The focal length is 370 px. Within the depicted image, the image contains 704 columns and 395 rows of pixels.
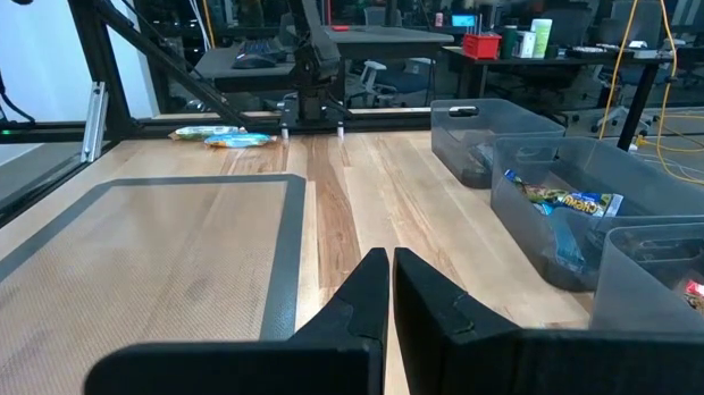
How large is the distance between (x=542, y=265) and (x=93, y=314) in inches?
15.74

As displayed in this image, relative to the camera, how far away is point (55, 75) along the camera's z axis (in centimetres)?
216.1

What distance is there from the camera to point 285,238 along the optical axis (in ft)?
1.330

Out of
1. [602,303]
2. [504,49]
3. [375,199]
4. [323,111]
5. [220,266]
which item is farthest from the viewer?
[504,49]

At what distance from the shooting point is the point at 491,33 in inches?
89.16

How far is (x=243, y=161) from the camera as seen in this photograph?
2.004 ft

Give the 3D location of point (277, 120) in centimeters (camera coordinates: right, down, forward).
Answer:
(-15.3, -15.8, 76.3)

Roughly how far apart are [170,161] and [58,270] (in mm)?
287

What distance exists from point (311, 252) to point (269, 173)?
0.224m

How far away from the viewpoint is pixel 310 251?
0.386 m

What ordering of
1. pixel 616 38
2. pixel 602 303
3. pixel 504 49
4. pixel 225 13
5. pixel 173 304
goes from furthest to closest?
pixel 225 13, pixel 616 38, pixel 504 49, pixel 173 304, pixel 602 303

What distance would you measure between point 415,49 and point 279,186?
0.780 meters

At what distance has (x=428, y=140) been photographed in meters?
0.705

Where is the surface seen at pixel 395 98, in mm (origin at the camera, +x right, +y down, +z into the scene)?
(336, -765, 2849)

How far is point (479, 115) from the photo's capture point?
645 mm

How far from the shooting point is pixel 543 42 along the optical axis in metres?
2.279

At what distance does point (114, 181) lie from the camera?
1.787 ft

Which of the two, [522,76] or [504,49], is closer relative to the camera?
[504,49]

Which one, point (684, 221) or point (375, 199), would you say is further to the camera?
point (375, 199)

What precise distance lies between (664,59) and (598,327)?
2890 mm

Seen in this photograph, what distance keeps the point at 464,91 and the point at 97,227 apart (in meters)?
2.681

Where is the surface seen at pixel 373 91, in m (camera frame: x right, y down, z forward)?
(0.172, -0.869, 3.030)

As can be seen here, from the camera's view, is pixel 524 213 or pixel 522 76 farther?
pixel 522 76
